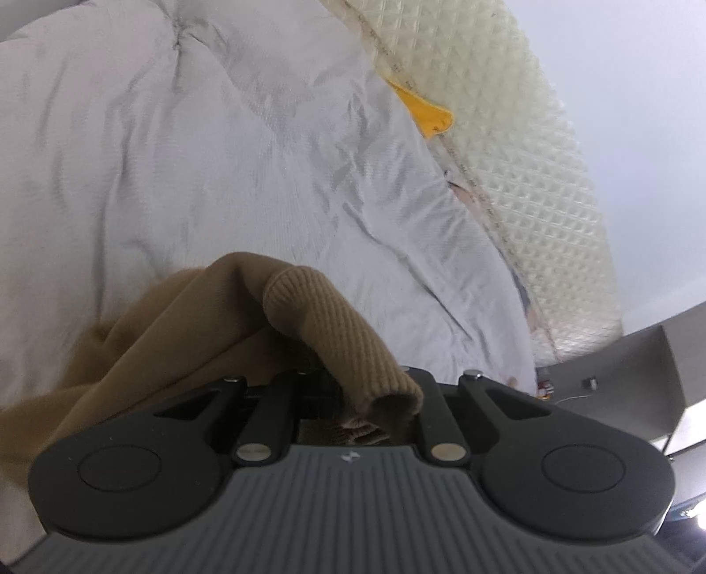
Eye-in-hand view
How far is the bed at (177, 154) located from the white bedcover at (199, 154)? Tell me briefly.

approx 34mm

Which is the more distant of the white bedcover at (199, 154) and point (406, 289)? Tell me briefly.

Point (406, 289), I'd say.

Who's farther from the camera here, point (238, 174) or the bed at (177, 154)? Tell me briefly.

Point (238, 174) is deeper.

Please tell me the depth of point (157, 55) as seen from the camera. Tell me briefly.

Looks like 353mm.

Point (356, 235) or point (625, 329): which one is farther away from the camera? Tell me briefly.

My answer is point (625, 329).

